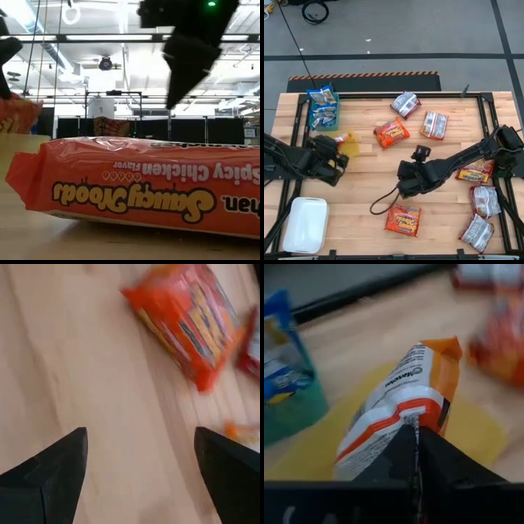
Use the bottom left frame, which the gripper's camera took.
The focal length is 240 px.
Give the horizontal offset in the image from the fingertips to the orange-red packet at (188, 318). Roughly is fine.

Measured left/right from the fingertips, the orange-red packet at (188, 318) sits 6 cm to the right.

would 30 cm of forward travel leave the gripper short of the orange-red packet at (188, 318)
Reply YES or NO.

NO

